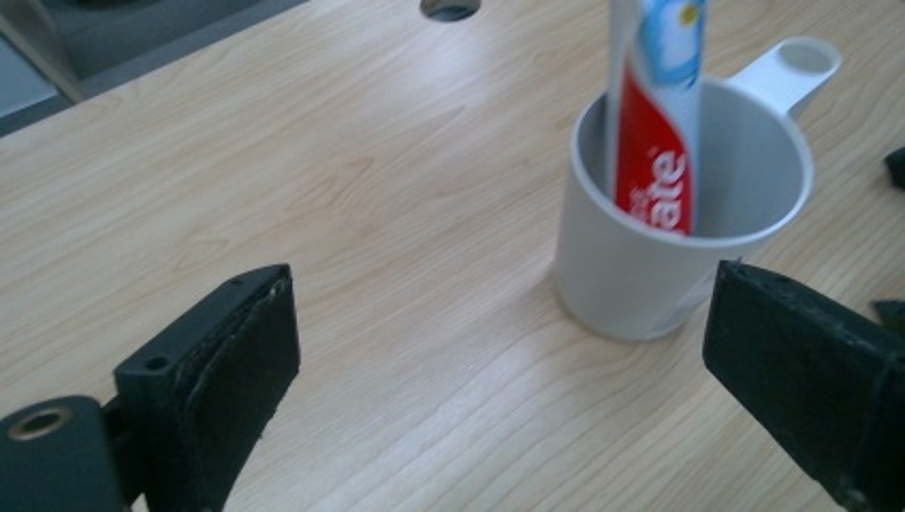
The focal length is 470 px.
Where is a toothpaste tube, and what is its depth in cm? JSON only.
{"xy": [654, 26], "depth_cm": 12.4}
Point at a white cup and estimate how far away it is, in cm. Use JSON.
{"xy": [632, 272], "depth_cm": 16.5}
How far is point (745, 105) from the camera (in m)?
0.165
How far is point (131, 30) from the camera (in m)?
1.447
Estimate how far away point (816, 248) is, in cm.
24.0
